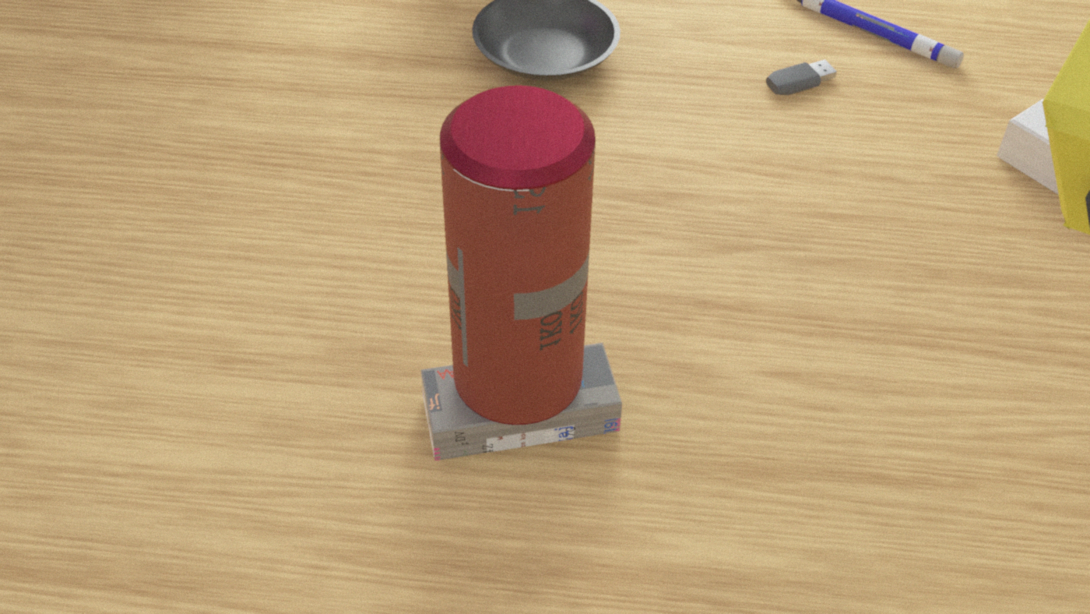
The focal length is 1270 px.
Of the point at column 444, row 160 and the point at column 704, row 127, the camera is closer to the point at column 444, row 160.
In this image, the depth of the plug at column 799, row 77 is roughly 690 mm.
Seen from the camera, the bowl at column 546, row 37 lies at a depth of 719 mm.
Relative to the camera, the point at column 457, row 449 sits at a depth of 519 mm.
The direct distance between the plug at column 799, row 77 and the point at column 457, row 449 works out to 305 mm.
